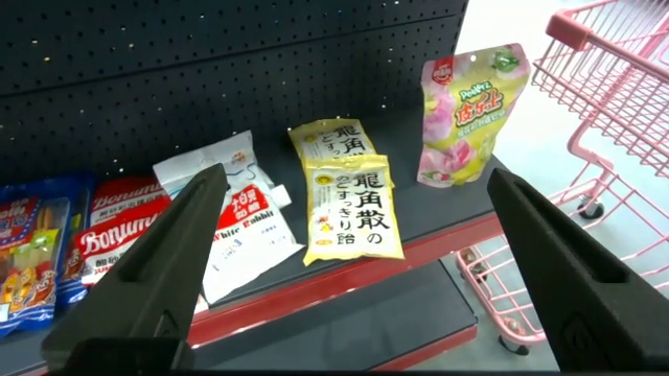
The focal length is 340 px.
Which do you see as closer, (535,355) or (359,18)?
(359,18)

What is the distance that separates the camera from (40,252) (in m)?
0.432

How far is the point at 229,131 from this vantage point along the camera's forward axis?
581 mm

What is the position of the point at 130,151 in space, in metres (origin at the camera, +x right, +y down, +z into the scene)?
(-0.320, -0.069, 0.540)

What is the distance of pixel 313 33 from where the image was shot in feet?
1.713

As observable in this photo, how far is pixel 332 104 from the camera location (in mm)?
623

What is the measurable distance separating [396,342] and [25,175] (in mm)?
742

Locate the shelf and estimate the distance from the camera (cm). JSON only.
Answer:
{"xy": [444, 213], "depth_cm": 51.7}

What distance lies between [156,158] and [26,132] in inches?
6.39

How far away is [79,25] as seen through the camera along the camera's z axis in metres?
0.410

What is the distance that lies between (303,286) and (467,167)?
0.304 meters

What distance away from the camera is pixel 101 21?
41.5cm

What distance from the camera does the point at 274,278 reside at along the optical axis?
17.37 inches

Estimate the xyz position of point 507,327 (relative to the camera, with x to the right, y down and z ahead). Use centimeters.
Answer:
(39.3, 29.8, 77.1)

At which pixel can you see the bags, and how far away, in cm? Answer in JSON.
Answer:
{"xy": [246, 226], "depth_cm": 45.4}

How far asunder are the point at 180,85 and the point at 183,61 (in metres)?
0.037

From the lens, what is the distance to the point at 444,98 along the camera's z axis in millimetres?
453

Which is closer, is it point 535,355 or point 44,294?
point 44,294

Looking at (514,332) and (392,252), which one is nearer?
(392,252)
